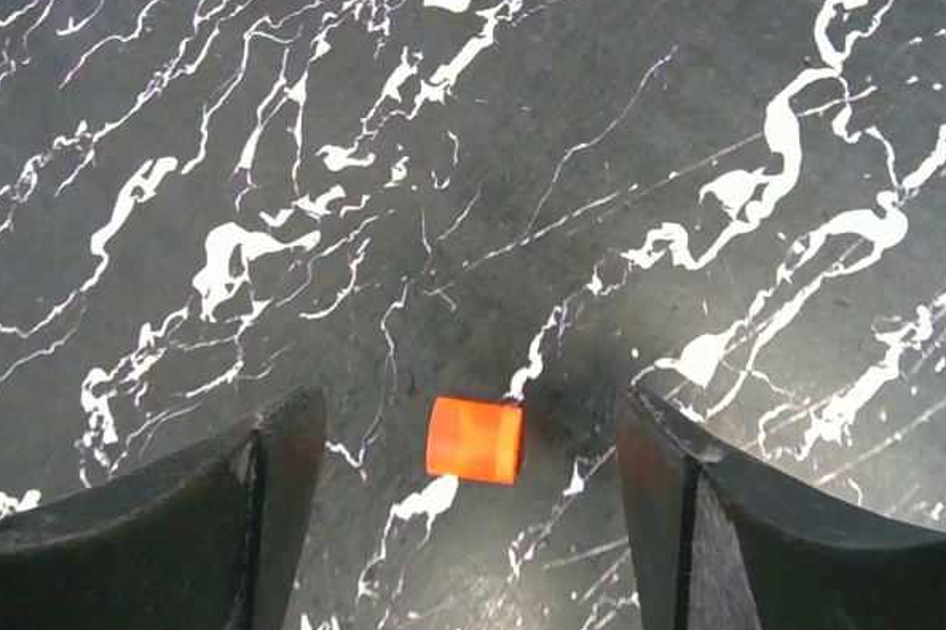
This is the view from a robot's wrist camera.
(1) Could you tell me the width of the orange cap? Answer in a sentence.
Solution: I'd say 3.4 cm.
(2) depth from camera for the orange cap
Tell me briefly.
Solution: Roughly 23.9 cm.
